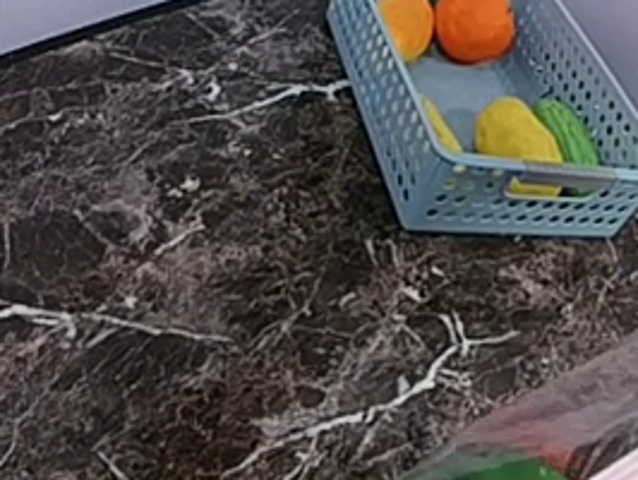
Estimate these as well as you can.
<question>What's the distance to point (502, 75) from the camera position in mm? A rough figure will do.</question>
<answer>745 mm</answer>
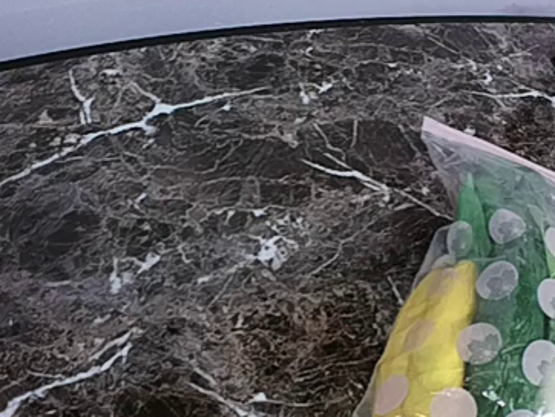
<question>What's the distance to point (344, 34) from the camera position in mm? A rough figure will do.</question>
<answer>560 mm</answer>
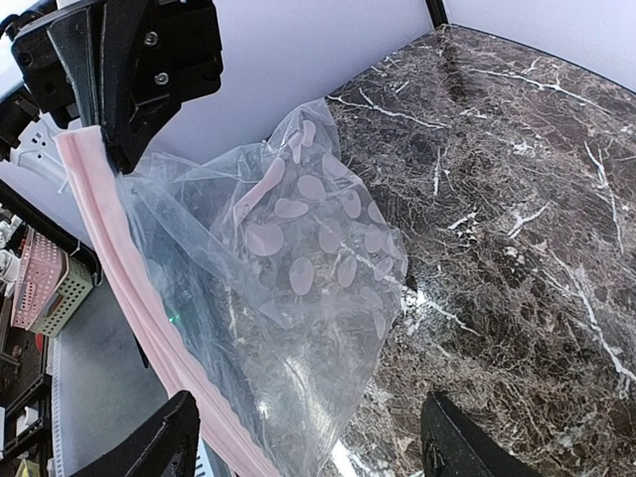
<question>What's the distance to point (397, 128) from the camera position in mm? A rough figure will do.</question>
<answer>504 mm</answer>
